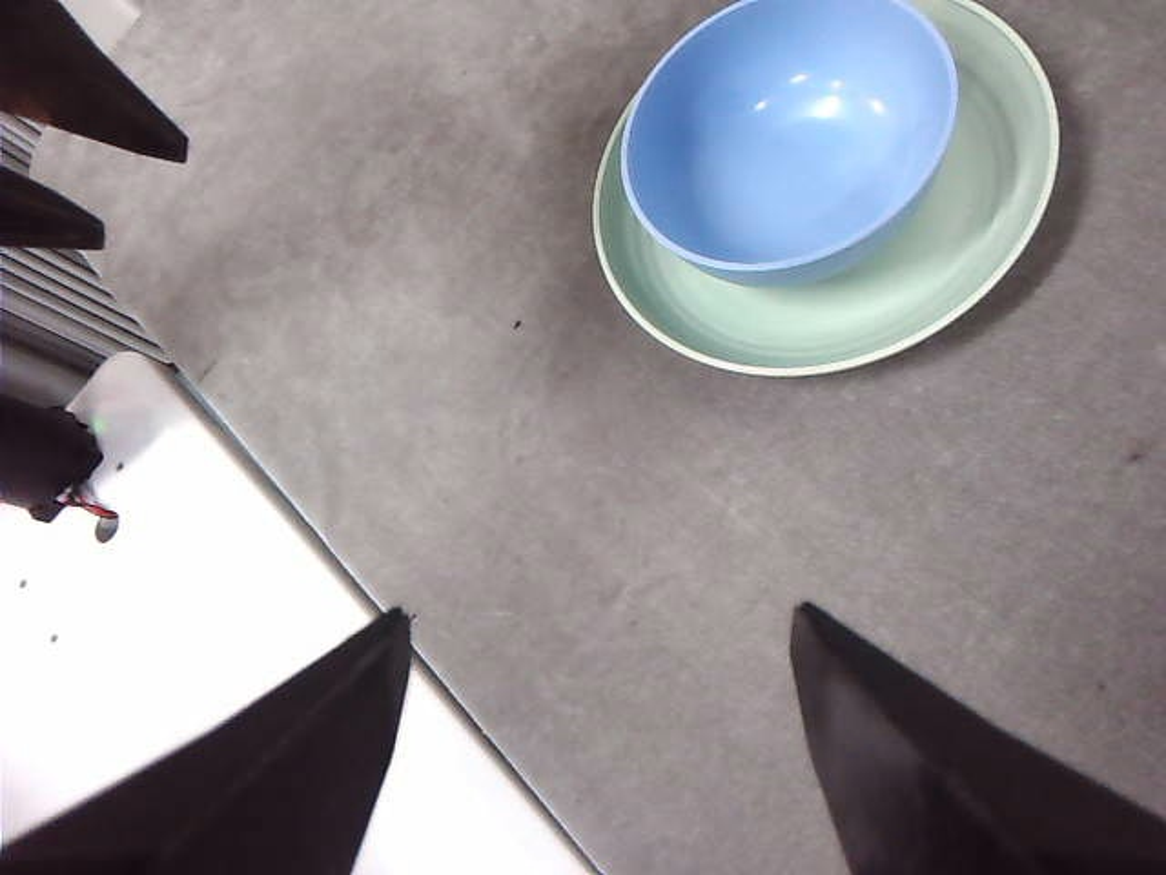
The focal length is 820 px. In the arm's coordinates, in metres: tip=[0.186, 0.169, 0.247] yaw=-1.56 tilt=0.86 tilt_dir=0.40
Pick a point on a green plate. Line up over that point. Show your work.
Green plate: at (986, 201)
Where the gripper would land: (836, 730)
Error right in the picture ~ 0.086 m
Error up in the picture ~ 0.208 m
Picture right, in the arm's axes = (cos(yaw), sin(yaw)) = (cos(-1.56), sin(-1.56)) = (0.011, -1.000)
Picture up, in the arm's axes = (-sin(yaw), cos(yaw)) = (1.000, 0.011)
Move = error right * picture right + error up * picture up = 0.086 * (0.011, -1.000) + 0.208 * (1.000, 0.011) = (0.209, -0.084) m
Target = tip + move = (0.186, 0.169) + (0.209, -0.084) = (0.395, 0.085) m
Distance to move = sqrt(0.209**2 + (-0.084)**2) = 0.225 m
Already lined up (within 0.02 m)? 0.225 >= 0.02, so no
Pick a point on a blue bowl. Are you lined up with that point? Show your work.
Blue bowl: at (787, 135)
Where the gripper would land: (836, 730)
Error right in the picture ~ 0.010 m (measured in the arm's xy plane; from this camera angle, the point appears left of the landing spot)
Error up in the picture ~ 0.264 m
Picture right, in the arm's axes = (cos(yaw), sin(yaw)) = (cos(-1.56), sin(-1.56)) = (0.011, -1.000)
Picture up, in the arm's axes = (-sin(yaw), cos(yaw)) = (1.000, 0.011)
Move = error right * picture right + error up * picture up = 0.010 * (0.011, -1.000) + 0.264 * (1.000, 0.011) = (0.264, -0.007) m
Target = tip + move = (0.186, 0.169) + (0.264, -0.007) = (0.450, 0.162) m
Distance to move = sqrt(0.264**2 + (-0.007)**2) = 0.264 m
Lined up (within 0.02 m)? 0.264 >= 0.02, so no
